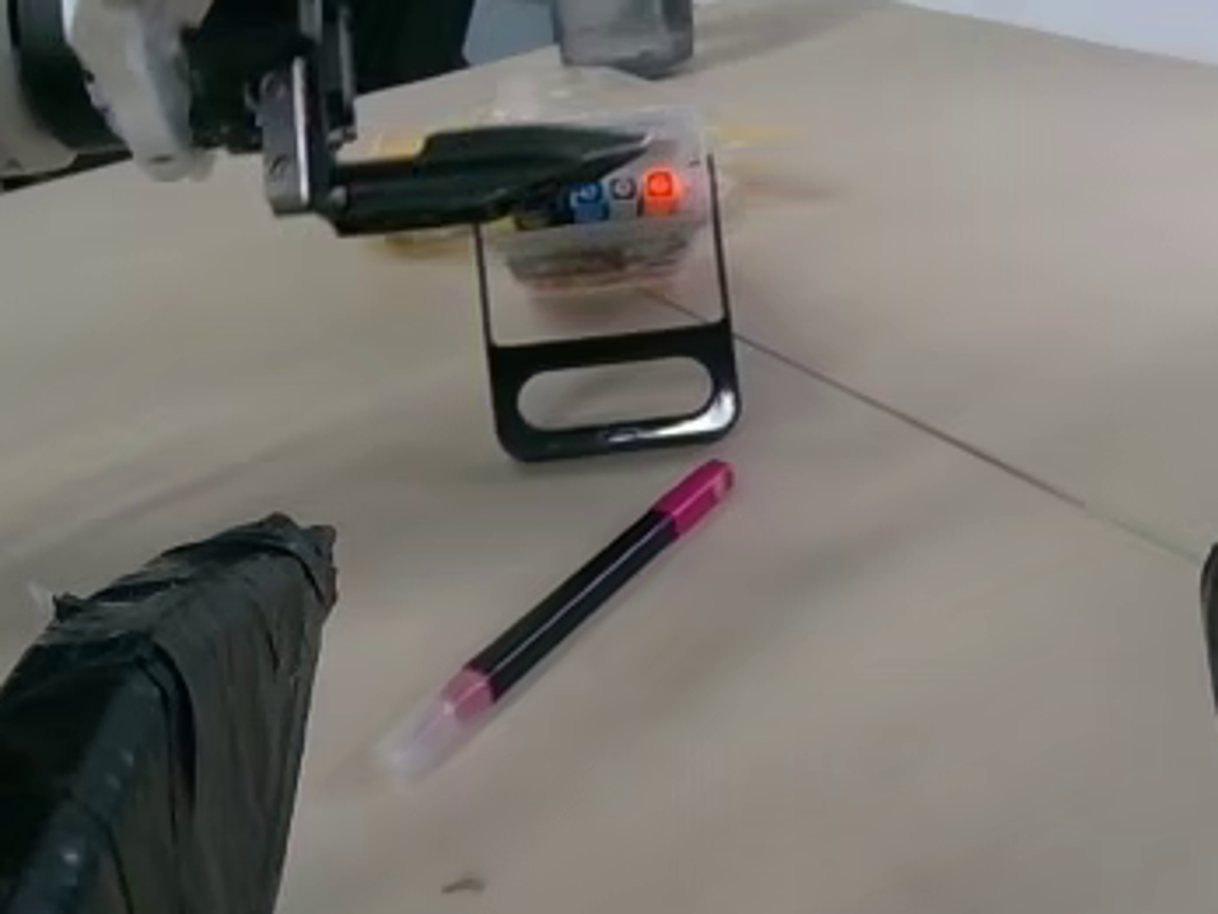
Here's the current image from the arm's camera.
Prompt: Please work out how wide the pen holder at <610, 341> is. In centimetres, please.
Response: The pen holder at <610, 341>: about 8.2 cm.

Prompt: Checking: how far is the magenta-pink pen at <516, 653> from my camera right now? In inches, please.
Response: The depth is 13.4 in.

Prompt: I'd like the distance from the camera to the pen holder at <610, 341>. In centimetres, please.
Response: Maybe 42.3 cm.

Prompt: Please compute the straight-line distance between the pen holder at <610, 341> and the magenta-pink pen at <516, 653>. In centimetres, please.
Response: Close to 12.0 cm.

